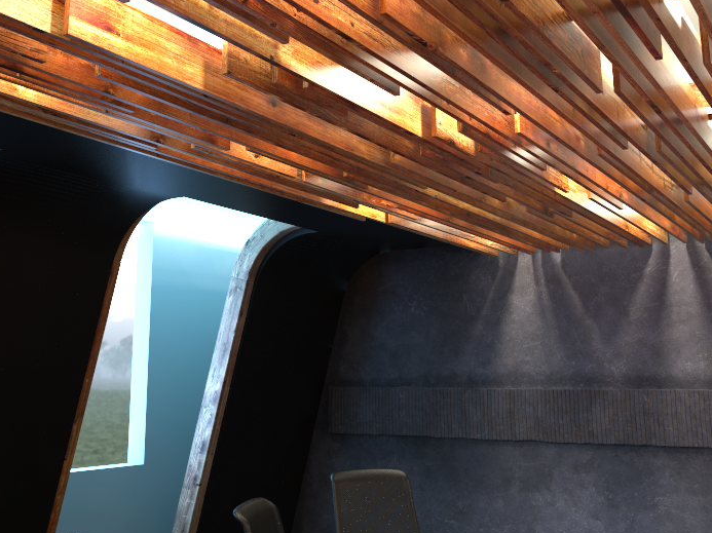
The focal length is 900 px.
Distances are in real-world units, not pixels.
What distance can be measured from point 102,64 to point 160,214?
5.58 meters

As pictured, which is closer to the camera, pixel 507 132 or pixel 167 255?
pixel 507 132

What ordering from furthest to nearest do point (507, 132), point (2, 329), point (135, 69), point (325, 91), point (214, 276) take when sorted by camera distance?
point (214, 276) > point (2, 329) > point (507, 132) > point (325, 91) > point (135, 69)

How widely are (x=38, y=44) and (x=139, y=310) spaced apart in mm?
5666

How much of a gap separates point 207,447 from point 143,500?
37.1 inches

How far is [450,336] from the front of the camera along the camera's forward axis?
341 inches

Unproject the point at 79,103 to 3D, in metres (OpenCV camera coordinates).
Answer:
(-1.14, -0.67, 3.62)

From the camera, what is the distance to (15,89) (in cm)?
351

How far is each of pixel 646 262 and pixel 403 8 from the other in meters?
5.57

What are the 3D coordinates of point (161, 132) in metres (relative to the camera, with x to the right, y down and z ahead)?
(-0.90, -0.61, 4.08)

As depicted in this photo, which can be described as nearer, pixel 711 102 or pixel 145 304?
pixel 711 102

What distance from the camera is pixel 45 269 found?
5.90m

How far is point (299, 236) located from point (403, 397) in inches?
79.9

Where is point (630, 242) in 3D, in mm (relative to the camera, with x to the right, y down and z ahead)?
(2354, -214, 7928)

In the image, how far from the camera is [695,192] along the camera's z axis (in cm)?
606

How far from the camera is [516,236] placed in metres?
7.18

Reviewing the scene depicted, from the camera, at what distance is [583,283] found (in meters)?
8.09

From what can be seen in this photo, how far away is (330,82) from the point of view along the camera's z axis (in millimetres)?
3491

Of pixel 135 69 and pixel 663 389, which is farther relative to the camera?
pixel 663 389

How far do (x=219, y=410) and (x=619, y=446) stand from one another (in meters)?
3.37

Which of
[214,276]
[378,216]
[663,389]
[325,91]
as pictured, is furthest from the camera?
[214,276]

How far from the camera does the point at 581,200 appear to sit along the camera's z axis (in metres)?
5.96

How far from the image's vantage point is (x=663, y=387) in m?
7.70
